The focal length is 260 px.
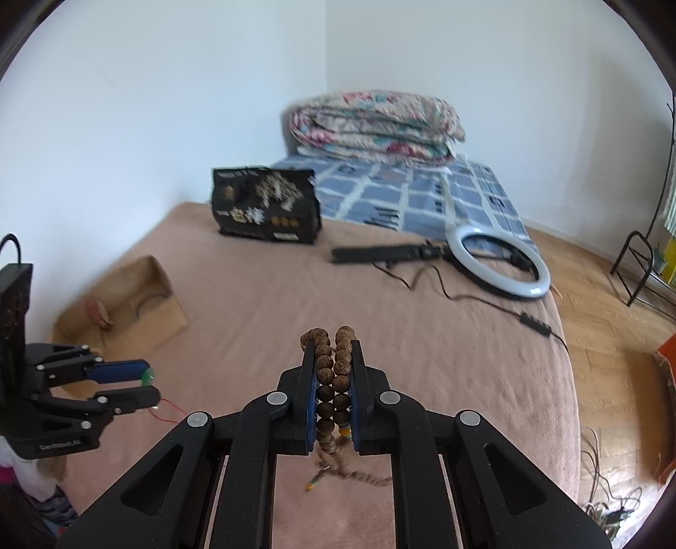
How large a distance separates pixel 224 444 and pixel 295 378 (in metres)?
0.037

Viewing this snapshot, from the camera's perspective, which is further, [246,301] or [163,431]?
[246,301]

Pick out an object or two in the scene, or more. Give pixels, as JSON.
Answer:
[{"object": "wooden bead necklace", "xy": [332, 380]}]

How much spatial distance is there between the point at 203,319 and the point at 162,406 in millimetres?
153

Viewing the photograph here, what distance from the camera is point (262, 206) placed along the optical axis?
491 mm

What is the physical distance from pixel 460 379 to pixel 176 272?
521 millimetres

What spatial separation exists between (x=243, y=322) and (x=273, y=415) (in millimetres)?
315

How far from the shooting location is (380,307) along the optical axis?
38.6cm

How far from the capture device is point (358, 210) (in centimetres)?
66.1

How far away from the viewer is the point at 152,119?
1.512 ft

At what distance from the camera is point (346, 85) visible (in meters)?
1.182

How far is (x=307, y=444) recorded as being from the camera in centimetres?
6.5

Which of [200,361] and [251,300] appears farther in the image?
[251,300]

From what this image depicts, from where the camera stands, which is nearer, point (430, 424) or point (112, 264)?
point (430, 424)

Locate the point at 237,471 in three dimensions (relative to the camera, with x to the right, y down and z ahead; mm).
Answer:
(-23, 45, 47)

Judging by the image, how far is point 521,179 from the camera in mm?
1138

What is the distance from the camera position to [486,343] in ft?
1.070

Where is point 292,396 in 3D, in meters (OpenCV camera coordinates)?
(-0.013, 0.038, 0.080)
